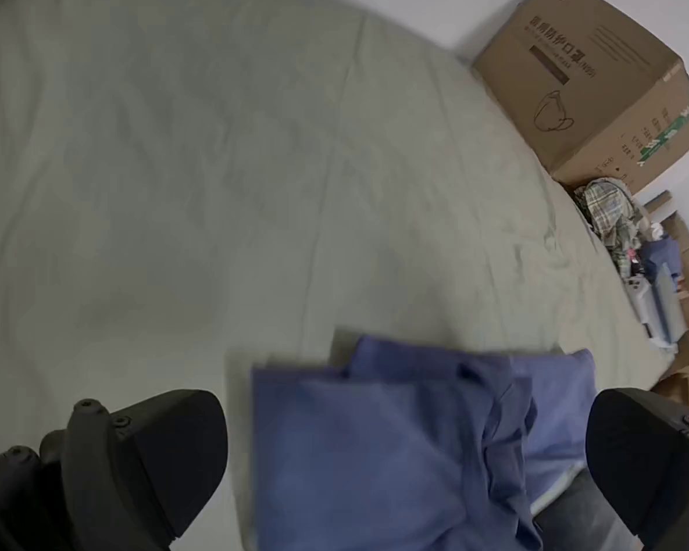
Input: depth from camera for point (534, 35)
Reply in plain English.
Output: From where the picture was taken, point (534, 35) is about 29.2 in away.
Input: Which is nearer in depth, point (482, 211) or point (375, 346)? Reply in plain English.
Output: Of point (482, 211) and point (375, 346), the one in front from the camera's view is point (375, 346).
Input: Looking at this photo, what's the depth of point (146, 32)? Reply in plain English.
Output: The depth of point (146, 32) is 12.2 in.
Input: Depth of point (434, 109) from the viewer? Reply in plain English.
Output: Seen from the camera, point (434, 109) lies at a depth of 22.0 in.
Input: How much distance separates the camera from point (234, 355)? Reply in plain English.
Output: From where the picture was taken, point (234, 355) is about 8.4 in away.
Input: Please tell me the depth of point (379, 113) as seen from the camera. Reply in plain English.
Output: In this image, the depth of point (379, 113) is roughly 17.7 in.
